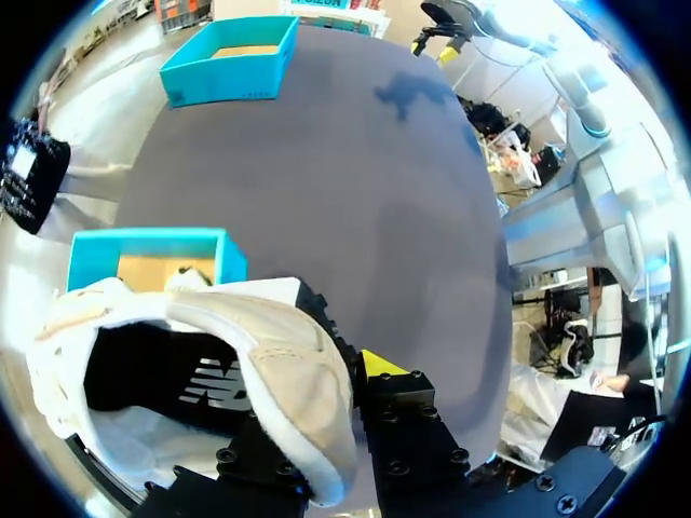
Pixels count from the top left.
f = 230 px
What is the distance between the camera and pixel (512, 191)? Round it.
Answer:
That's 181 cm.
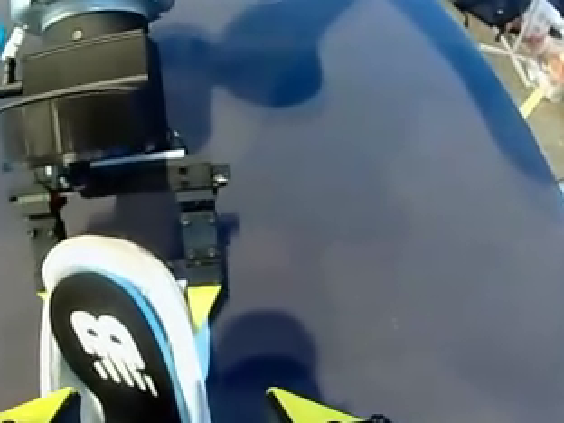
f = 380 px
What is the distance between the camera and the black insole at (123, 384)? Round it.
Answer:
That's 17 cm.
